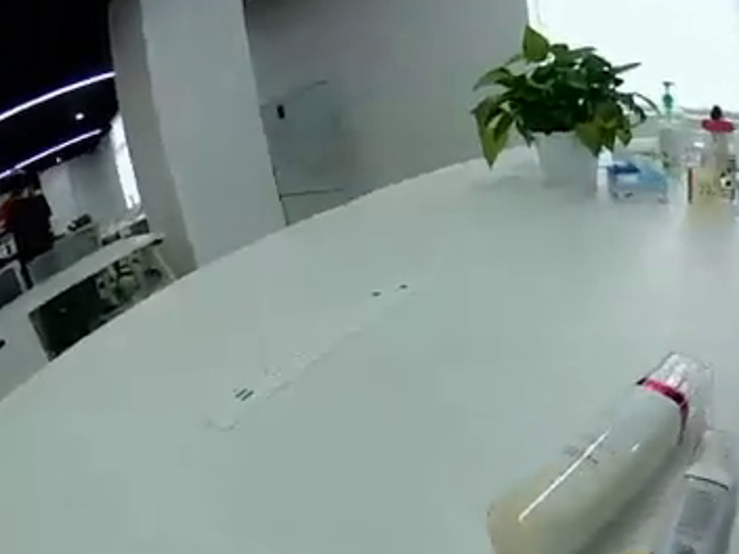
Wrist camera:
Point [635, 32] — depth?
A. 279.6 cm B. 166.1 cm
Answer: B.
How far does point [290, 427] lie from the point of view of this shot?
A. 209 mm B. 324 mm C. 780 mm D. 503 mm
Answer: B.
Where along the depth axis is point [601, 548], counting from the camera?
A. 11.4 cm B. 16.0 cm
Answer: B.
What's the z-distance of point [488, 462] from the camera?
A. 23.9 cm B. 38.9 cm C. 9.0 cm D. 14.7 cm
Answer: A.
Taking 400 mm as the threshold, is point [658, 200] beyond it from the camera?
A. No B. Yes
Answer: B.
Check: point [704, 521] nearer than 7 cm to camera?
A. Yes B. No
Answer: B.
